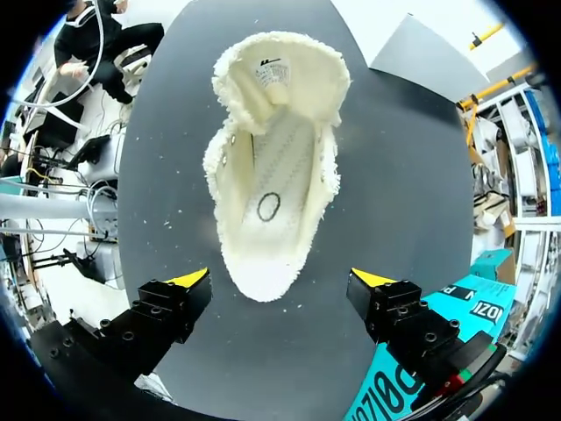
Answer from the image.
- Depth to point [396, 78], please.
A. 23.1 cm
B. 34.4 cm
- A
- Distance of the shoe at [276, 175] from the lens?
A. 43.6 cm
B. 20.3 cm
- B
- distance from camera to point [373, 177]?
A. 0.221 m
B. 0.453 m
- A
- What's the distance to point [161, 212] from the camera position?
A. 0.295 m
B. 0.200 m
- B
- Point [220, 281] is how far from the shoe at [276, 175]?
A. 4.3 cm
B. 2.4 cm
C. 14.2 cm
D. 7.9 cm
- C
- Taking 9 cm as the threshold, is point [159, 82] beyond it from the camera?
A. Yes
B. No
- A
